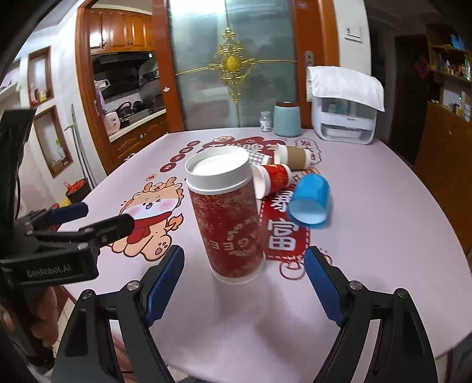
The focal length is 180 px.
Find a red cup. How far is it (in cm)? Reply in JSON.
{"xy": [271, 178], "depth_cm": 35.7}
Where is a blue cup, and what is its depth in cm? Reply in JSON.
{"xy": [307, 210], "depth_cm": 30.4}
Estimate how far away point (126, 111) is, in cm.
148.3
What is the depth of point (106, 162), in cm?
117.1
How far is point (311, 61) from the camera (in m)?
0.58
